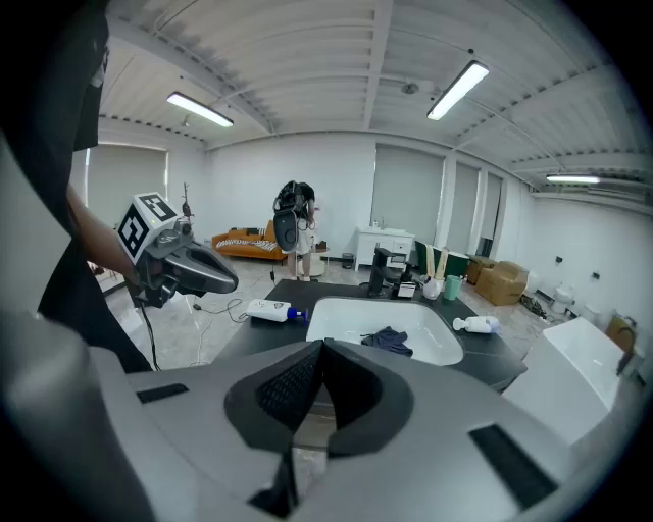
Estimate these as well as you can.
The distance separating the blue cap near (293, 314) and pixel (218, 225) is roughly 4.07 m.
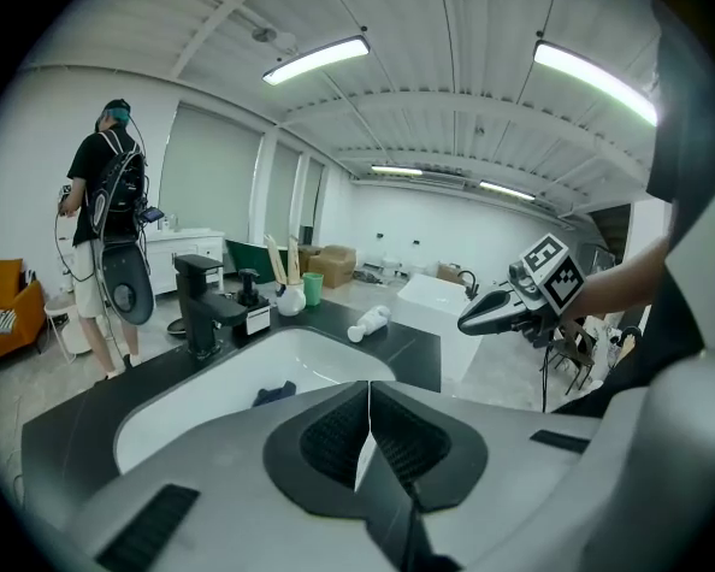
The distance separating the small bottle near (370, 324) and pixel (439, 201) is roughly 4.87 m.
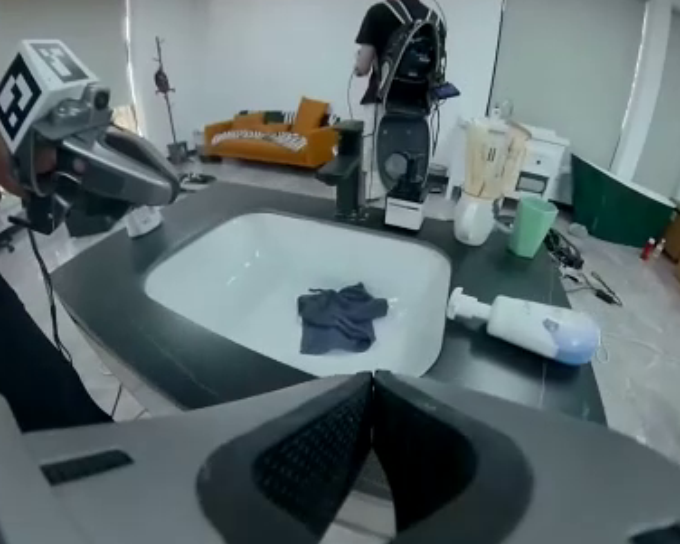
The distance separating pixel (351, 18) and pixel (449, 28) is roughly 1.08 m.
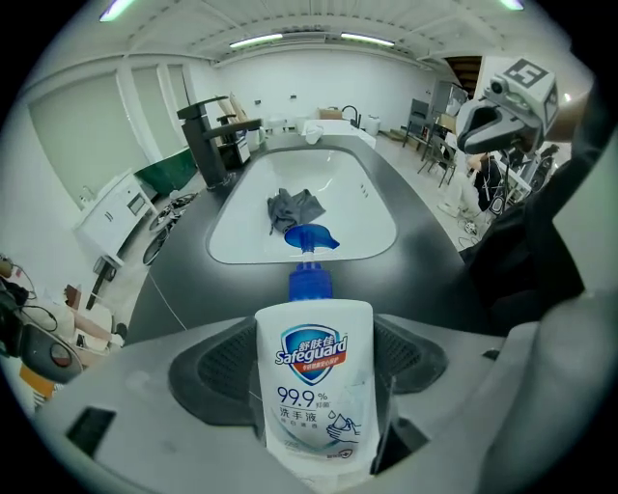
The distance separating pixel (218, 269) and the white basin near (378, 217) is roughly 0.26 m.
